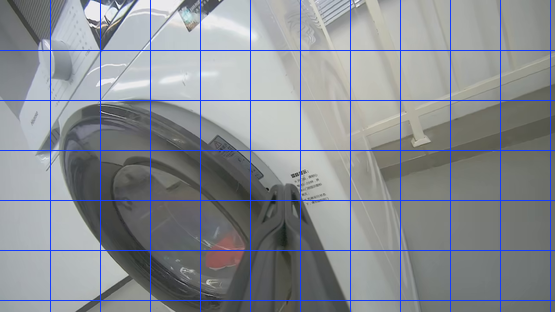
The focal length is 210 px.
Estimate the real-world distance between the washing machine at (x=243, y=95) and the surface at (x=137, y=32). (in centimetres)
14.4 centimeters.
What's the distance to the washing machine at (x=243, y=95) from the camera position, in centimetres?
22.6 centimeters.
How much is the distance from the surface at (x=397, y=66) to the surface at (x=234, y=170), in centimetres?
103.7 centimeters.
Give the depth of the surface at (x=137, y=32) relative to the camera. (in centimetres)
23.3 centimeters.
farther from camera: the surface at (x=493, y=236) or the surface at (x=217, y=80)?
The surface at (x=493, y=236).
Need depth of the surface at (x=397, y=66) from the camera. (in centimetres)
92.3 centimeters.
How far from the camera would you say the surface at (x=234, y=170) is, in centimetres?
19.8 centimeters.
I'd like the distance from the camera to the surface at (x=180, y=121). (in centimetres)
24.6 centimeters.
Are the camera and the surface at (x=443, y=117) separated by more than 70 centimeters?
Yep.
